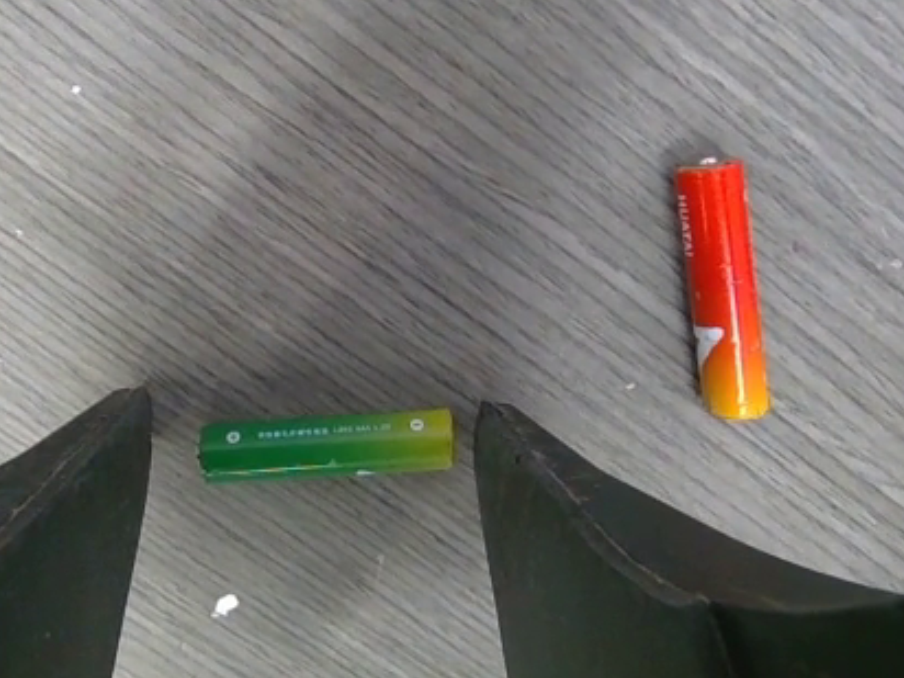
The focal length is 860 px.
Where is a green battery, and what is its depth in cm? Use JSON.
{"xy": [328, 442], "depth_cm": 14.6}
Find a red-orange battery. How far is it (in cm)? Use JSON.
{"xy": [720, 288], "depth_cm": 13.7}
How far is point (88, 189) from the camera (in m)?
0.143
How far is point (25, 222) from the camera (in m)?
0.144
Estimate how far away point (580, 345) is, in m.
0.149
